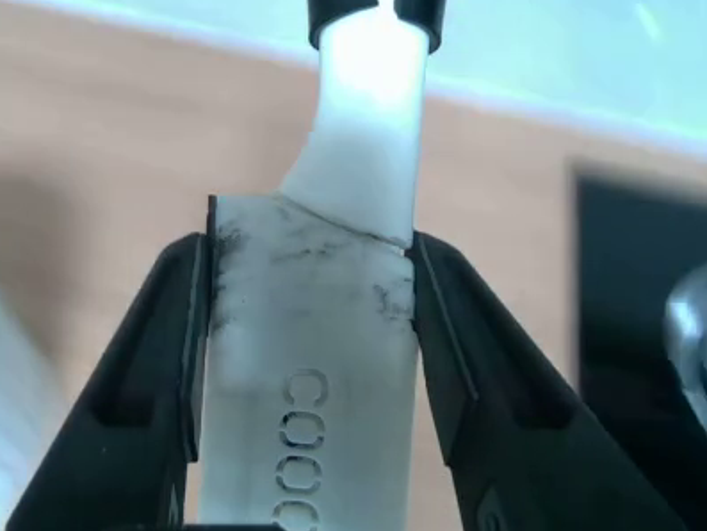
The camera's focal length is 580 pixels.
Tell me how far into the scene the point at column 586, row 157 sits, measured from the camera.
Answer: about 24.0 inches
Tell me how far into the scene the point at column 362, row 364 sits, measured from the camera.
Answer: about 4.6 inches
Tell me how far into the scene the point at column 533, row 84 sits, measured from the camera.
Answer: about 23.9 inches
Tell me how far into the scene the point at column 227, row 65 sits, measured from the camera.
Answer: about 24.4 inches
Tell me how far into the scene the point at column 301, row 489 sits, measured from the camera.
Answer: about 4.5 inches
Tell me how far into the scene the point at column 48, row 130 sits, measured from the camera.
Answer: about 20.7 inches
